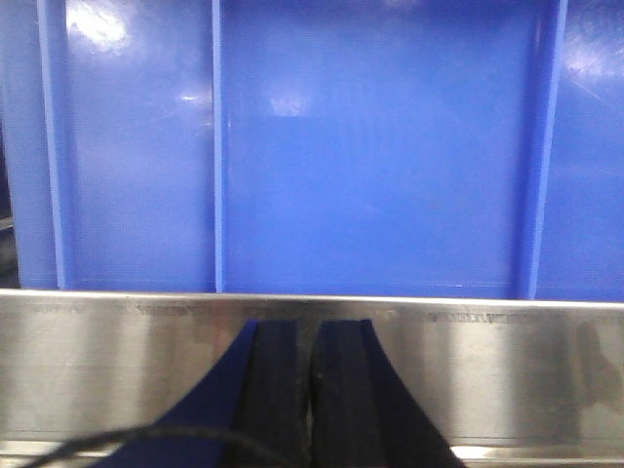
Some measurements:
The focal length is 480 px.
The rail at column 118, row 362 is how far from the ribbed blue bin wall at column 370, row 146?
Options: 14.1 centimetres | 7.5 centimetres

14.1 centimetres

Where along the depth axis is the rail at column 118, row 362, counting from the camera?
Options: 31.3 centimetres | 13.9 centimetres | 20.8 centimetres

20.8 centimetres

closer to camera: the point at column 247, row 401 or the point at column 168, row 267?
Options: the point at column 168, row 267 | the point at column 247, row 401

the point at column 247, row 401

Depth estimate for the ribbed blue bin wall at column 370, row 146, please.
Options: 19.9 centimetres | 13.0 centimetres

19.9 centimetres

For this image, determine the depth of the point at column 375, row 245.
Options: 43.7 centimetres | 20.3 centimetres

20.3 centimetres

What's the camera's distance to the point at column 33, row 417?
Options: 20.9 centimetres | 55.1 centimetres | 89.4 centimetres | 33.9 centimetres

20.9 centimetres

